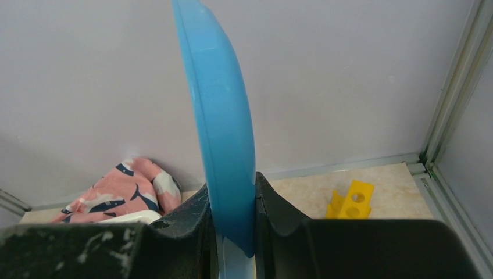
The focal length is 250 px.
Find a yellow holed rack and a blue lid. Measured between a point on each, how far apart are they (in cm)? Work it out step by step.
Yellow holed rack: at (350, 206), depth ~ 44.3 cm
Blue lid: at (216, 85), depth ~ 8.3 cm
Gap across the image ~ 23.5 cm
Depth gap = 44.3 - 8.3 = 36.0 cm
Straight-line distance = sqrt(gap across the image**2 + depth gap**2) = sqrt(23.5**2 + 36.0**2) = 43.0 cm
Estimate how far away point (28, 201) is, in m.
0.795
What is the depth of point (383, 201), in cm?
52.4
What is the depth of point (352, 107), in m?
0.509
